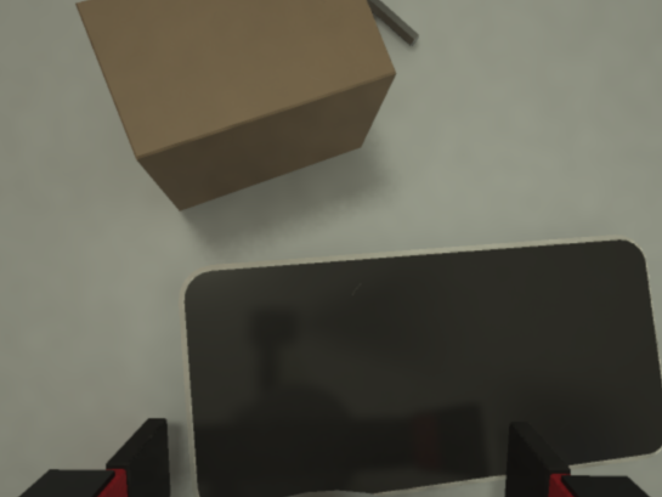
[INFO] lateral correction for the surface at (61, 395): left
[INFO] lateral correction for the hex key: right
[INFO] lateral correction for the block: left
[INFO] lateral correction for the surface at (499, 150): right
